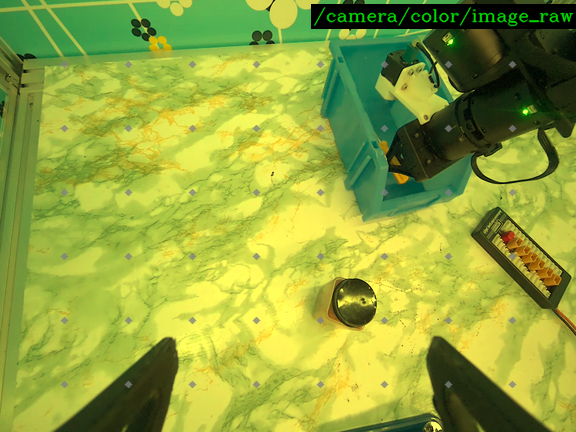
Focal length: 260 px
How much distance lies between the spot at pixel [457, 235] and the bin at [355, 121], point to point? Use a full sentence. The spot at pixel [457, 235] and the bin at [355, 121] are 0.243 meters apart.
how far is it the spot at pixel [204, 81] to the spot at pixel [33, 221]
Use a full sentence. Going straight from the spot at pixel [204, 81] to the spot at pixel [33, 221] covers 0.309 meters.
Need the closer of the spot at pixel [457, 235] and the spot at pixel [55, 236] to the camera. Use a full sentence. In the depth comparison of the spot at pixel [457, 235] and the spot at pixel [55, 236], the closer one is the spot at pixel [55, 236].
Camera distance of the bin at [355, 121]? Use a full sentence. The distance from the camera to the bin at [355, 121] is 0.350 meters.
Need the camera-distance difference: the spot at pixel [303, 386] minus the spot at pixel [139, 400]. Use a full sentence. From the viewpoint, the spot at pixel [303, 386] is farther than the spot at pixel [139, 400] by approximately 0.233 meters.
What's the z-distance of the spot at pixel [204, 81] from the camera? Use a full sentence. The depth of the spot at pixel [204, 81] is 0.450 meters.
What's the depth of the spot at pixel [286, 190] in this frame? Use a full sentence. The spot at pixel [286, 190] appears at a camera distance of 0.398 meters.
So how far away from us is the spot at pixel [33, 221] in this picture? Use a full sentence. Looking through the camera, the spot at pixel [33, 221] is about 0.343 meters away.
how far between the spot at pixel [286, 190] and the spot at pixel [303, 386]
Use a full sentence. The segment joining the spot at pixel [286, 190] and the spot at pixel [303, 386] has a length of 0.244 meters.
